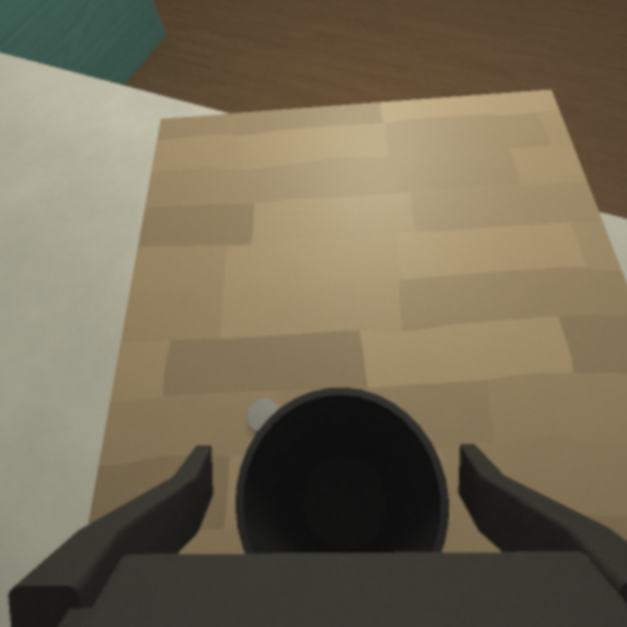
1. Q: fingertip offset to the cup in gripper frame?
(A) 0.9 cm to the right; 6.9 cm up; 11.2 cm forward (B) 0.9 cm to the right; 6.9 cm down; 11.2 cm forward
(B)
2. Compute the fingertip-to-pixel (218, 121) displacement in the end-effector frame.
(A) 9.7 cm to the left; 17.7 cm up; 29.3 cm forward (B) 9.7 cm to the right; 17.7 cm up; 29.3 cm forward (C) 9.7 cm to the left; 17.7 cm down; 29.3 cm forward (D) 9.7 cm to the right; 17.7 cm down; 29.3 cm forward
(A)
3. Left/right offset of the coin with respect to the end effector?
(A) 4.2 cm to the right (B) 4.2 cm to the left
(B)
